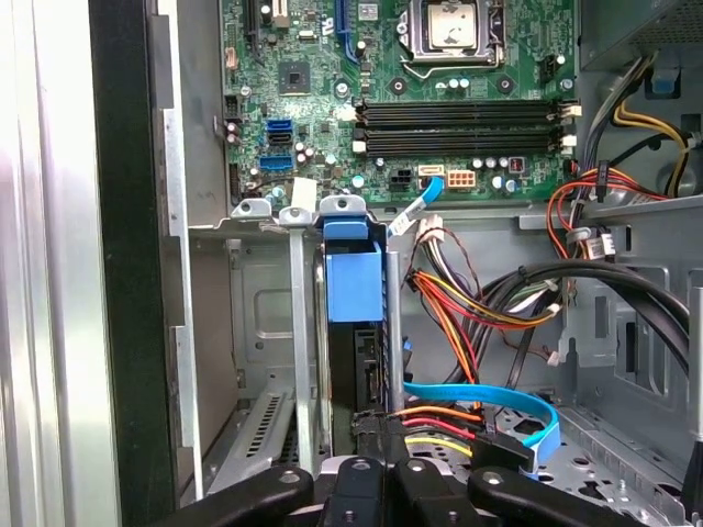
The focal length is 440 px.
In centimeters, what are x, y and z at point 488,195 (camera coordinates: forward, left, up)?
(31.2, -9.8, 5.2)

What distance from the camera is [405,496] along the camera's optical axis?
10.1 centimetres

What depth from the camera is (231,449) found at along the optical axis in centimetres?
22.7

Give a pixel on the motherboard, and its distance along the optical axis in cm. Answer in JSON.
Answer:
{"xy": [439, 99], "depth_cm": 30.6}

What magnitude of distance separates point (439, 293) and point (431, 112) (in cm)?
13.0

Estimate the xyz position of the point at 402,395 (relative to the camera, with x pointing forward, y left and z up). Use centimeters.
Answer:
(18.0, -2.1, -5.3)

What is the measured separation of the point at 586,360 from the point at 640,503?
9.2 cm

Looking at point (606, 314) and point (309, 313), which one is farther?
point (606, 314)

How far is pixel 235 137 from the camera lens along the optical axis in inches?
11.63

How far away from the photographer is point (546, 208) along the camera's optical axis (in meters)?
0.320

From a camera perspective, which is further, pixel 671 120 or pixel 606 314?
pixel 671 120

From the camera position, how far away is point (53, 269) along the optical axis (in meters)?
0.148

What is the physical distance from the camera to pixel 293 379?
1.070 feet

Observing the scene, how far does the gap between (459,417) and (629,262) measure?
163 mm

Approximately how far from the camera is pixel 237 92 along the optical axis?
0.301 meters

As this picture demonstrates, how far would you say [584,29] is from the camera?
1.018 ft

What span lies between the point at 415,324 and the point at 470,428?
0.154 m

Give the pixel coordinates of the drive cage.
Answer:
(288,329)

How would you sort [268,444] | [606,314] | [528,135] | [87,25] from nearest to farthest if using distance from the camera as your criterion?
[87,25] → [268,444] → [606,314] → [528,135]

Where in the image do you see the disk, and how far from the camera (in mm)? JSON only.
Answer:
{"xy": [353, 283], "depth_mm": 168}

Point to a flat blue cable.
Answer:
(497, 394)
